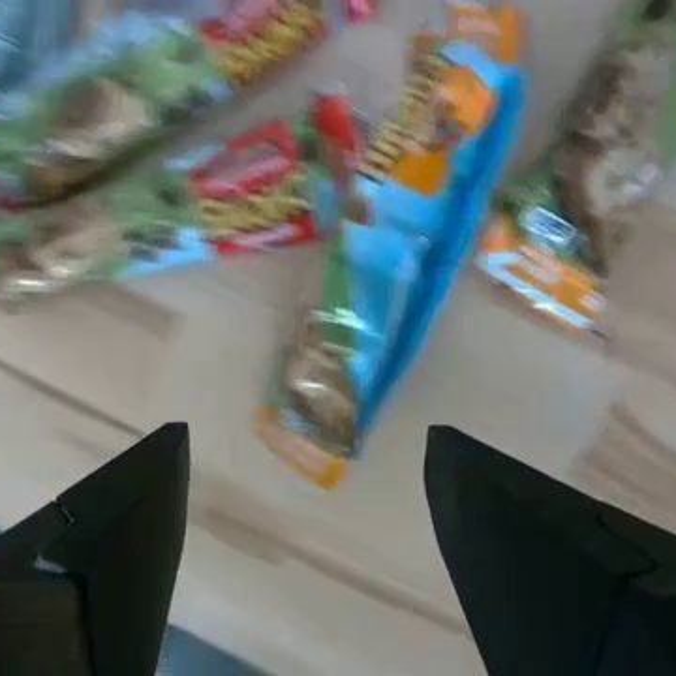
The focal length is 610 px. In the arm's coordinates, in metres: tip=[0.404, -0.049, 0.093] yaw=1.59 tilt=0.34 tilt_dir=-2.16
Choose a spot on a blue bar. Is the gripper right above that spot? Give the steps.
Blue bar: at (389, 310)
Going straight down, the gripper lands at: (350, 380)
Error right in the image ≈ 0.009 m
Error up in the image ≈ 0.019 m
Image right, in the arm's axes = (cos(yaw), sin(yaw)) = (cos(1.59), sin(1.59)) = (-0.019, 1.000)
Image up, in the arm's axes = (-sin(yaw), cos(yaw)) = (-1.000, -0.019)
Move = error right * image right + error up * image up = 0.009 * (-0.019, 1.000) + 0.019 * (-1.000, -0.019) = (-0.019, 0.009) m
Goal = tip + move = (0.404, -0.049) + (-0.019, 0.009) = (0.385, -0.040) m
Length of the move = sqrt((-0.019)^2 + 0.009^2) = 0.021 m
Lined up (within 0.02 m)? 0.021 >= 0.02, so no
